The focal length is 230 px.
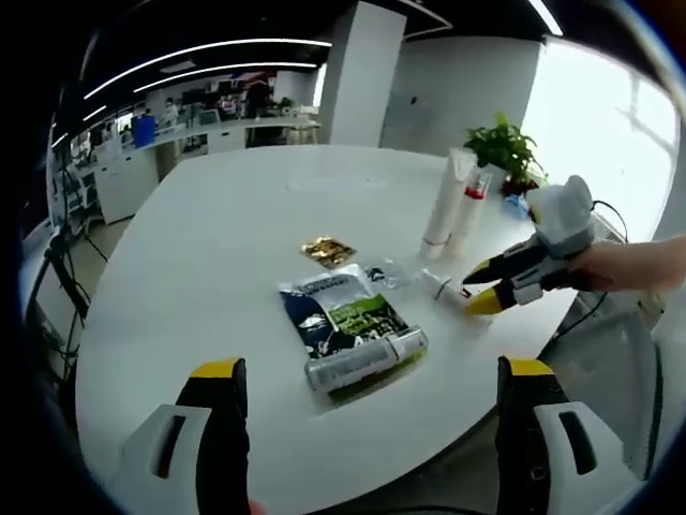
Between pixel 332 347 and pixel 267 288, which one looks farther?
pixel 267 288

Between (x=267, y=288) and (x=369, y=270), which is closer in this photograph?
(x=267, y=288)

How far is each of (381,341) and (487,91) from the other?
9.292 ft

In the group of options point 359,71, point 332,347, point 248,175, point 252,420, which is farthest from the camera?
point 359,71

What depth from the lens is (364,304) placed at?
275 mm

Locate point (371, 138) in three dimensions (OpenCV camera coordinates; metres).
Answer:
(0.077, -1.678, 2.720)

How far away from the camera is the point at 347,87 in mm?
2074

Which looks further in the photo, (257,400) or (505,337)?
(505,337)

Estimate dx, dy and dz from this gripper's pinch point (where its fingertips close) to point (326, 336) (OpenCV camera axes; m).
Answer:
(-0.039, 0.026, 0.106)

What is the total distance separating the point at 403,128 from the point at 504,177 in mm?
2635

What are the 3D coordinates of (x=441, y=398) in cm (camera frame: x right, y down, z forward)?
(7.7, 13.7, 19.3)

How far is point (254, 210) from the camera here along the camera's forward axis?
0.42 m

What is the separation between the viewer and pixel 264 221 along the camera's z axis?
0.39 metres

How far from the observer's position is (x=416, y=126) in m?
2.73

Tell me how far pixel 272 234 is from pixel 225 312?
17.3cm

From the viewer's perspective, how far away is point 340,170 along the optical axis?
2.298ft

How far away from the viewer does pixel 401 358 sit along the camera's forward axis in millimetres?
202

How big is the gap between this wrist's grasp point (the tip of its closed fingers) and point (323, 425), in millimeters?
103

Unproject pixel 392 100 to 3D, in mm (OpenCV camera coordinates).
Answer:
(428, -2579, 2882)

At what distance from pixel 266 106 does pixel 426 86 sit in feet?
8.51

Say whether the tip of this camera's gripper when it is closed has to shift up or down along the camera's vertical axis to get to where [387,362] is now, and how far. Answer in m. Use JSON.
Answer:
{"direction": "down", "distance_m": 0.039}

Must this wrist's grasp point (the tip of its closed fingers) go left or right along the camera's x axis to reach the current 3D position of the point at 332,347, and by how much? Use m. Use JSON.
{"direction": "left", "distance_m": 0.031}

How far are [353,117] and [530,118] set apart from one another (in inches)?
80.92

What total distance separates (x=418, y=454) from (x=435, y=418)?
0.04 metres

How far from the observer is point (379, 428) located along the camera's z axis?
0.539 ft

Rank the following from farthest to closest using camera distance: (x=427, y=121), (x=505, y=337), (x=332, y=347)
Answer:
(x=427, y=121) → (x=505, y=337) → (x=332, y=347)

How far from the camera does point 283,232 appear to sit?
37.3 cm
